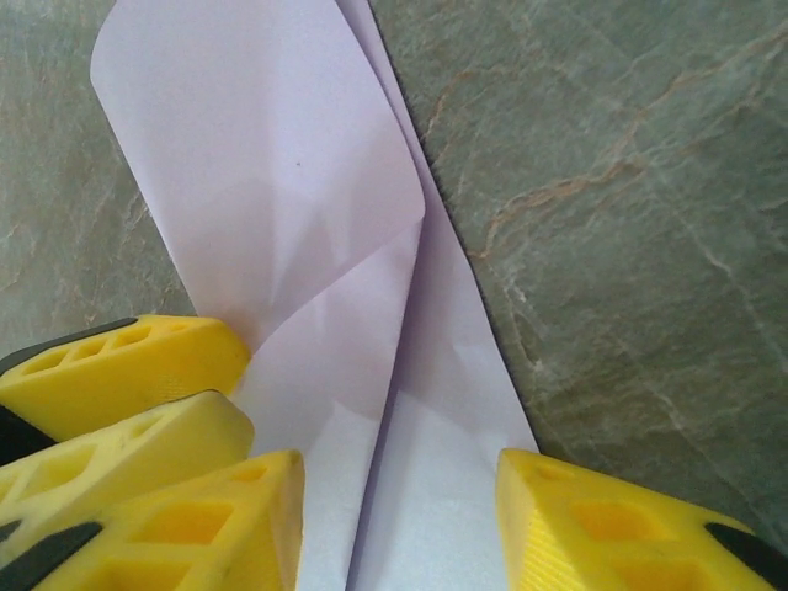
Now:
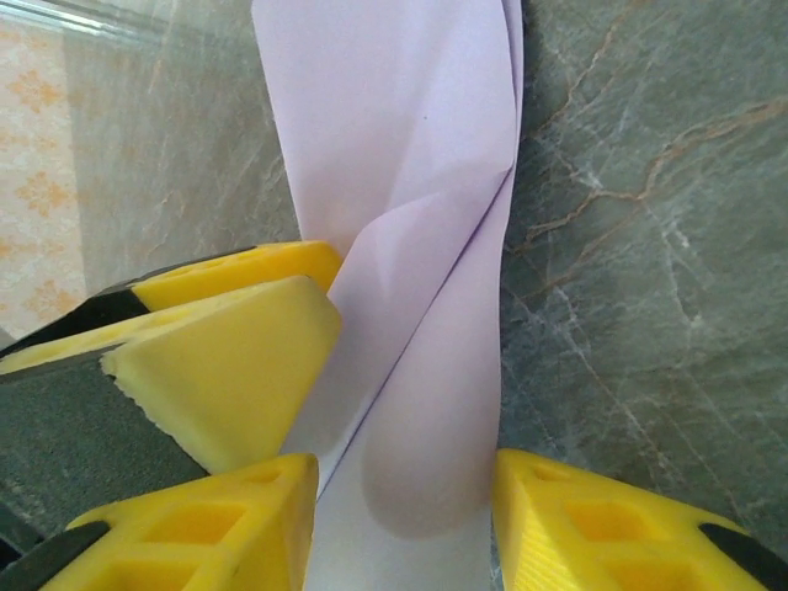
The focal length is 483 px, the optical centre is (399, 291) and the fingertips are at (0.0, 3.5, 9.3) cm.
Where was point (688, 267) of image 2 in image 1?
[527, 319]
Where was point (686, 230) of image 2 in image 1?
[522, 287]
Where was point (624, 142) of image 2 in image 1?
[464, 204]
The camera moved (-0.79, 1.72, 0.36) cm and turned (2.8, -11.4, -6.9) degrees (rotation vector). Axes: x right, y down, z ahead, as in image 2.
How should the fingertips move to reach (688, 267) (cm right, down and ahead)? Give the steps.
In image 1: (527, 319)
Lens distortion: small
Corrected for the turn = (527, 319) rotated by (-2.8, 11.4, 6.9) degrees = (632, 368)
Shift in y = 368 - 267 = 101 px
Pixels from centre = 368 - 291 = 77 px
Depth = (focal length × move down - pixels from centre × move ahead) / shift = (483 × 1.72 - 77 × 0.36) / 101 = (830.76 - 27.72) / 101 = 803.04 / 101 = 8.0 cm
Right of the camera = (x - centre x) × depth / focal length = (688 - 399) × 8.0 / 483 = 4.8 cm
Down from the camera = (y - centre y) × depth / focal length = (267 - 291) × 8.0 / 483 = -0.4 cm
Offset = (right, down, depth) - fingertips = (4.8, -0.4, 8.0) - (0.0, 3.5, 9.3) = (4.8, -3.9, -1.3) cm
Would the fingertips close on that exact spot? no
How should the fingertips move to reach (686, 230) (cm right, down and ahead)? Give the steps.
In image 1: (522, 287)
Lens distortion: small
Corrected for the turn = (522, 287) rotated by (-2.8, 11.4, 6.9) degrees = (629, 333)
Shift in y = 333 - 230 = 103 px
Pixels from centre = 333 - 291 = 42 px
Depth = (focal length × move down - pixels from centre × move ahead) / shift = (483 × 1.72 - 42 × 0.36) / 103 = (830.76 - 15.12) / 103 = 815.64 / 103 = 7.9 cm
Right of the camera = (x - centre x) × depth / focal length = (686 - 399) × 7.9 / 483 = 4.7 cm
Down from the camera = (y - centre y) × depth / focal length = (230 - 291) × 7.9 / 483 = -1.0 cm
Offset = (right, down, depth) - fingertips = (4.7, -1.0, 7.9) - (0.0, 3.5, 9.3) = (4.7, -4.5, -1.4) cm
Would the fingertips close on that exact spot? no
